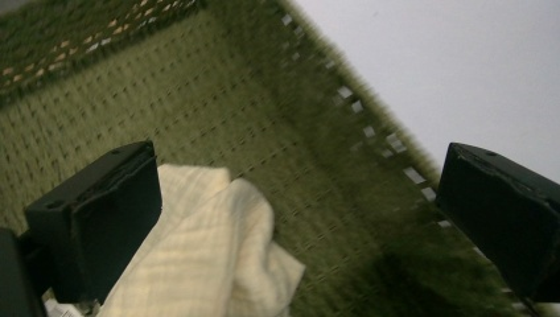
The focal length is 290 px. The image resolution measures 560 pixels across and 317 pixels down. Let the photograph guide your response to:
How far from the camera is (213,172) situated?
22.4 cm

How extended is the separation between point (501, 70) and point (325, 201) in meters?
0.210

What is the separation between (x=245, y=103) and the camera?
257 mm

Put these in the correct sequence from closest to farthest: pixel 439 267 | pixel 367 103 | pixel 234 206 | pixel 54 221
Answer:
pixel 54 221, pixel 367 103, pixel 439 267, pixel 234 206

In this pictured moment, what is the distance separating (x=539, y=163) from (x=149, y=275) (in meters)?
0.318

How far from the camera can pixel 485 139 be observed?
0.810 ft

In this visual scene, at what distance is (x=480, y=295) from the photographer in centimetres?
13.4

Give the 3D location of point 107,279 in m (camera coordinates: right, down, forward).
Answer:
(-0.040, 0.028, 0.066)

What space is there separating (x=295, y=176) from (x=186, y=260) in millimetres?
102

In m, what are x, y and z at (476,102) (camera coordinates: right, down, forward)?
(0.177, -0.051, 0.257)

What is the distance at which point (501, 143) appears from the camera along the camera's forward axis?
0.245 meters

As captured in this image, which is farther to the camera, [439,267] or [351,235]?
[351,235]

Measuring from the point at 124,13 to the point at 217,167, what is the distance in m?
0.172

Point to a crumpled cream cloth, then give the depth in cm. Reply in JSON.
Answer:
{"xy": [213, 258], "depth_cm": 19.4}

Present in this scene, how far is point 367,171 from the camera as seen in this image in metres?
0.169

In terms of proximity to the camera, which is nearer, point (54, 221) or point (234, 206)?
point (54, 221)

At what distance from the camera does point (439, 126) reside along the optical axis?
0.251 metres

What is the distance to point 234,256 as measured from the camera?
19.6cm
